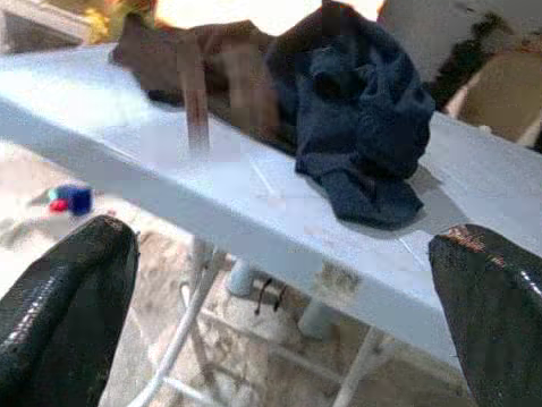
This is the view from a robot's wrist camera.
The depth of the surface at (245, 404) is 1.066 m.
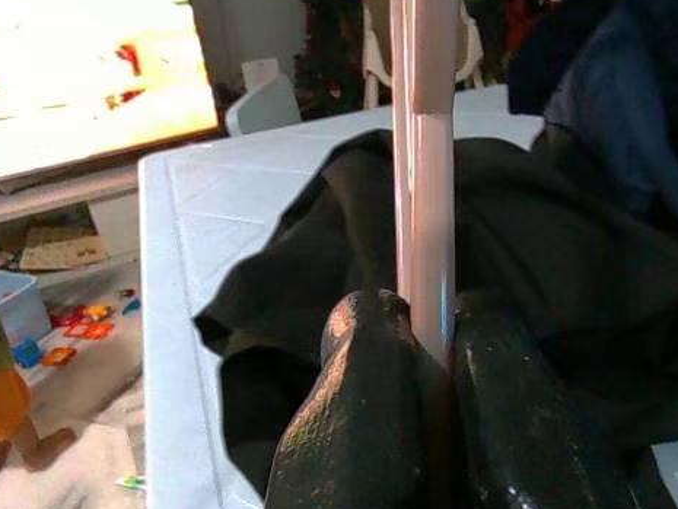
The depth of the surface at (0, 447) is 1.276 m.
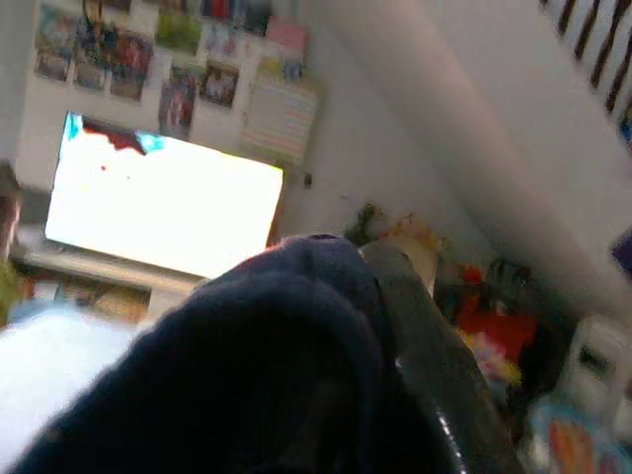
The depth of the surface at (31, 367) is 0.544 m.
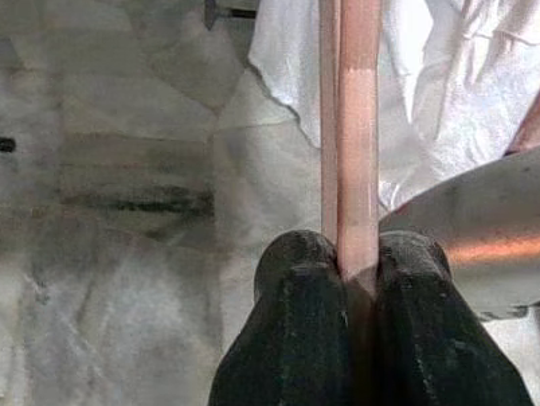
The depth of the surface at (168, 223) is 0.933 m.
